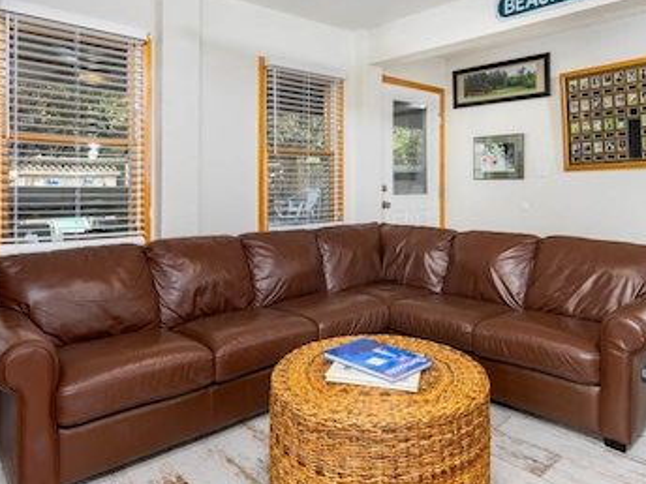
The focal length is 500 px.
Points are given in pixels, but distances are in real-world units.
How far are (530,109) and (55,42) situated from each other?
381cm

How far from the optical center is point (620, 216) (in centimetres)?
399

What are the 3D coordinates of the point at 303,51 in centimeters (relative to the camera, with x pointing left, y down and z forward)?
(17, -163, 413)

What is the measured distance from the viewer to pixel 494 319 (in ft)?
8.94

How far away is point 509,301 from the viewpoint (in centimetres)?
309

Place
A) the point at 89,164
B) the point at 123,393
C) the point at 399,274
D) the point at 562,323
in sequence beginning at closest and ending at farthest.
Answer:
1. the point at 123,393
2. the point at 562,323
3. the point at 89,164
4. the point at 399,274

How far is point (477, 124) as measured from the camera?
4936 millimetres

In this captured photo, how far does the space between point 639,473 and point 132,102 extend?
3.35 metres

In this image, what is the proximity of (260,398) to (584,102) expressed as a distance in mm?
3450

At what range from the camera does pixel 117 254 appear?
9.11 feet

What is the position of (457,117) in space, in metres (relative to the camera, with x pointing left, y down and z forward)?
(-1.40, -1.32, 5.13)

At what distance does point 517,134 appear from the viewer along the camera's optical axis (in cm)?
458

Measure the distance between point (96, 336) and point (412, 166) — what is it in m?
3.41

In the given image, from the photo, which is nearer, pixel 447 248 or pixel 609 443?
pixel 609 443

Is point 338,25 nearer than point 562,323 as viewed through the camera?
No

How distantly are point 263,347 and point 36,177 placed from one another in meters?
1.70

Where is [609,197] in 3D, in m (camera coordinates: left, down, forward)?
(-2.33, -0.37, 4.04)

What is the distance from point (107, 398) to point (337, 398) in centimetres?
96

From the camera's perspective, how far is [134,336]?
8.23 feet

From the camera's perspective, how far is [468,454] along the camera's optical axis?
64.7 inches

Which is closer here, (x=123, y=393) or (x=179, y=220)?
(x=123, y=393)

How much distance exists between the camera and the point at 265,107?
154 inches

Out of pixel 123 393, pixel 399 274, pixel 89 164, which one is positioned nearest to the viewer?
pixel 123 393
